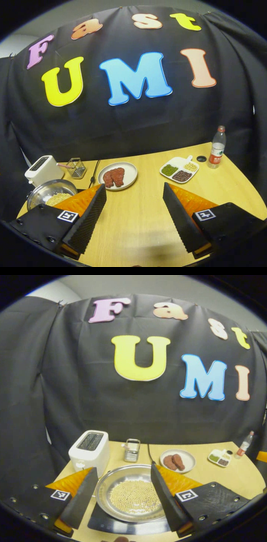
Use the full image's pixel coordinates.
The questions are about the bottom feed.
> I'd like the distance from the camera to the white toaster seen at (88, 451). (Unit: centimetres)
44.6 centimetres.
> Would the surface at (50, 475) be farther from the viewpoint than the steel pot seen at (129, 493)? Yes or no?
yes
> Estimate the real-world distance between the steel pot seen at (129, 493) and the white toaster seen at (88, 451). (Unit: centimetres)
~26.7 centimetres
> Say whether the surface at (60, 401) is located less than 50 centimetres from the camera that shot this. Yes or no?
no
